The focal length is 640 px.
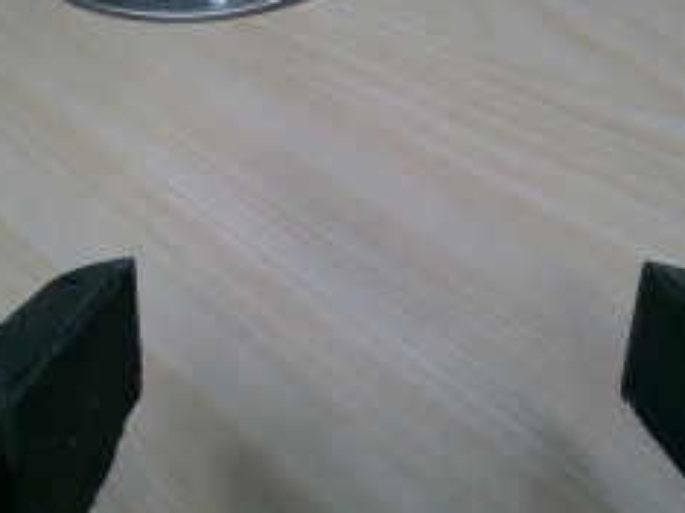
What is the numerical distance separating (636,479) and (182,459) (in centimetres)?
8.1

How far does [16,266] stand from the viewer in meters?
0.14

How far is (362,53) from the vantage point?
7.05 inches

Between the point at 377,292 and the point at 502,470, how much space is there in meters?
0.04

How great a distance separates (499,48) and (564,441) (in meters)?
0.11

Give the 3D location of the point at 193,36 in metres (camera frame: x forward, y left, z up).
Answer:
(0.186, 0.044, 0.066)

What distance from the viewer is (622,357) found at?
12.6cm

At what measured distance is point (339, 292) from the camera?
13.6cm

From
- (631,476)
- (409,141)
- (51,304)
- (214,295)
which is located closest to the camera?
(51,304)

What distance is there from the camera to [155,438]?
0.12 m

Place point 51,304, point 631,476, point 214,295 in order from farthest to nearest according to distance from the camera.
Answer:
point 214,295 → point 631,476 → point 51,304

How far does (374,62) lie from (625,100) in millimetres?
67

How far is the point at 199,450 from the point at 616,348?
0.08 metres

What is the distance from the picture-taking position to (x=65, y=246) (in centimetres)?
14.5

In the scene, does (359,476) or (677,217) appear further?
(677,217)

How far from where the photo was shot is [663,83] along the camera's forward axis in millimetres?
169

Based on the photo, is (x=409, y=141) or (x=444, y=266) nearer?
(x=444, y=266)

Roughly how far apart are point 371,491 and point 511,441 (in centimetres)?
2.7

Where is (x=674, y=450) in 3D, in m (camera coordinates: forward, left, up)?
(0.082, -0.042, -0.025)

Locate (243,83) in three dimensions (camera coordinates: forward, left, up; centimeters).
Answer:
(17.4, 2.8, 4.8)

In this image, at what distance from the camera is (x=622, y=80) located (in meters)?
0.17

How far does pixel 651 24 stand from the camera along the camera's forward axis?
0.599 feet
